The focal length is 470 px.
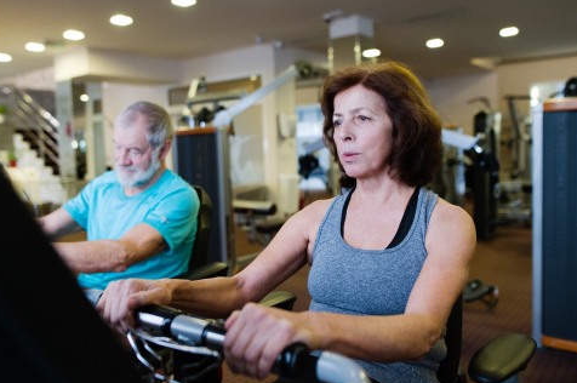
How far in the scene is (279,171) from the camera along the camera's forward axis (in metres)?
7.22

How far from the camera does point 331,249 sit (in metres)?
1.22

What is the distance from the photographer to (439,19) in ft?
19.5

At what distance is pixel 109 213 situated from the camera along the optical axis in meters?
1.81

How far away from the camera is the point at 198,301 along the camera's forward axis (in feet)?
3.64

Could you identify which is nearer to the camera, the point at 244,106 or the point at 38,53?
the point at 244,106

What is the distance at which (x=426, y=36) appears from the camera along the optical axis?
270 inches

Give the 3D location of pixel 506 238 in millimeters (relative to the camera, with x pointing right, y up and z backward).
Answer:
(2652, -568, -5850)

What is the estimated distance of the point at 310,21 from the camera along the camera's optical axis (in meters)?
5.77

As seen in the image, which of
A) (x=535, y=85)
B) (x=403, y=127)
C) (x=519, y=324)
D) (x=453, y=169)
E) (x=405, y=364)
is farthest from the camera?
(x=535, y=85)

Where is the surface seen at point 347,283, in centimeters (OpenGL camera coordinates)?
(14, -22, -116)

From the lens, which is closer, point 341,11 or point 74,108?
point 341,11

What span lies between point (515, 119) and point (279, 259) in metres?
7.09

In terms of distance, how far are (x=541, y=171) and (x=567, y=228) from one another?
0.32 meters

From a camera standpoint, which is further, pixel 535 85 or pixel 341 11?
pixel 535 85

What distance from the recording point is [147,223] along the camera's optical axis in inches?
63.8

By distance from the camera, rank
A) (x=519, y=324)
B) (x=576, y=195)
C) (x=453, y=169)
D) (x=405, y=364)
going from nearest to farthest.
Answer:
(x=405, y=364) → (x=576, y=195) → (x=519, y=324) → (x=453, y=169)

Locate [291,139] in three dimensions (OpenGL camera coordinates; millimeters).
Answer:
(46, 810, -7441)

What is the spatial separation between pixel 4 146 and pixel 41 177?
1128 mm

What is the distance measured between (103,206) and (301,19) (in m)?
4.48

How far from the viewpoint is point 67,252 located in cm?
145

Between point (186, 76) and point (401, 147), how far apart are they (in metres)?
7.57

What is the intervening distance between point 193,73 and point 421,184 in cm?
742
